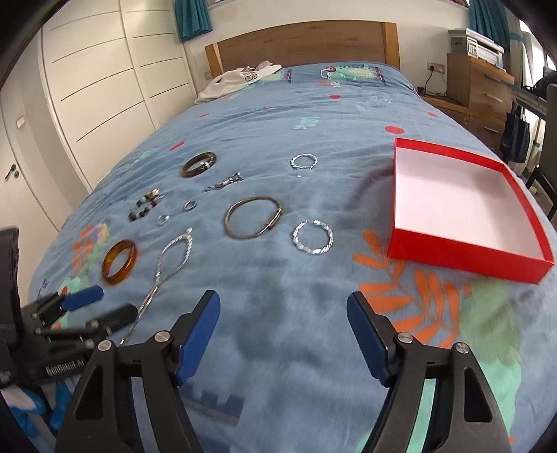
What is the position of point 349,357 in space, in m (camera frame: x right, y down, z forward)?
(0.047, 0.085, 0.130)

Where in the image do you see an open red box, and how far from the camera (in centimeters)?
[460, 256], 13.8 centimeters

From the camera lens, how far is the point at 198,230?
24.6cm

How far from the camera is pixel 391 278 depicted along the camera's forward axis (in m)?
0.164

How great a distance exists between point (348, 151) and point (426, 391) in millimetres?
333

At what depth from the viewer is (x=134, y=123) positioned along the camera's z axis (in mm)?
1055

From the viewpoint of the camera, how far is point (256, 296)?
174 mm

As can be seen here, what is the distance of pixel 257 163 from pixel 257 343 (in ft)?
0.897

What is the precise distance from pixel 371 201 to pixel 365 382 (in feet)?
0.623

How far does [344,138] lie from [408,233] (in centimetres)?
27.9

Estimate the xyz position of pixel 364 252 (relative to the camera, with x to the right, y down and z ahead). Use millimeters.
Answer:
(74, 13, 187)

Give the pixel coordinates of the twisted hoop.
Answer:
(312,237)

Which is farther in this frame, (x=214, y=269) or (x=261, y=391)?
(x=214, y=269)

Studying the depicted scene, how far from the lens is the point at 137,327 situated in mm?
171

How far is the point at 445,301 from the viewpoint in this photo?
0.136 meters

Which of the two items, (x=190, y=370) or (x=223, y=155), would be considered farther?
(x=223, y=155)

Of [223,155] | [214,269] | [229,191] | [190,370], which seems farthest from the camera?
[223,155]

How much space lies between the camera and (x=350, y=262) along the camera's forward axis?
182 mm

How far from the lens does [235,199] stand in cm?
27.4
